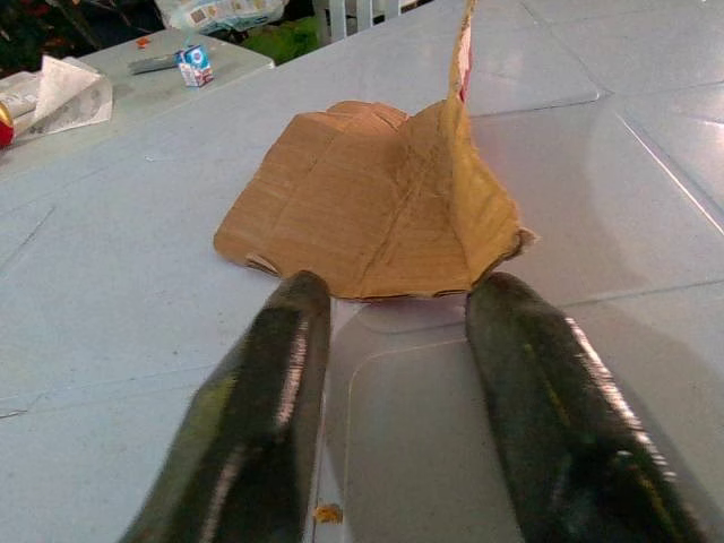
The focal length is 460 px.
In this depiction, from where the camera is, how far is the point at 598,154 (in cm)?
15.4

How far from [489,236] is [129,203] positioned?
127 millimetres

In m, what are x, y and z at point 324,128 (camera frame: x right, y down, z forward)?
(-0.013, -0.050, 0.170)

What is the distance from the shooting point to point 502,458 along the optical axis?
0.074 metres

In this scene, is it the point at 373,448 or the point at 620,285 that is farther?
the point at 620,285

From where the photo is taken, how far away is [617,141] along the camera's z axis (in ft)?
0.524

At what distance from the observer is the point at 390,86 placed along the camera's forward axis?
9.06 inches

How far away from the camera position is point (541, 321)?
0.075m

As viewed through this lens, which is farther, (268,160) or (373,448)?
(268,160)

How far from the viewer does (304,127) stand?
0.555 ft

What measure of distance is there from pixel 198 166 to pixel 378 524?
14.4 cm

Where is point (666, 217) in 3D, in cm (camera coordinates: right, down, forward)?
(8.4, -1.3, 12.5)

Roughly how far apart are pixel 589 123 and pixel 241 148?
0.135 m

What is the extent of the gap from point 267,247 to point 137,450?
6.5 cm

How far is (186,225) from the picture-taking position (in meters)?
0.171

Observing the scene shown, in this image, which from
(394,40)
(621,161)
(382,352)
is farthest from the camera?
(394,40)

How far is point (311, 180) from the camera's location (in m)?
0.152

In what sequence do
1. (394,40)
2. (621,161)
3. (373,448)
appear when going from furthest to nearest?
(394,40), (621,161), (373,448)

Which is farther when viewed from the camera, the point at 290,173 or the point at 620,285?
the point at 290,173

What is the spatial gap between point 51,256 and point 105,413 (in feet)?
0.208

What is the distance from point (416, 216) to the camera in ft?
0.457

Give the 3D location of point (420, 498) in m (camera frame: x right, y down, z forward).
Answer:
(0.011, 0.041, 0.080)

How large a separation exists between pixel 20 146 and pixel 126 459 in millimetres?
990
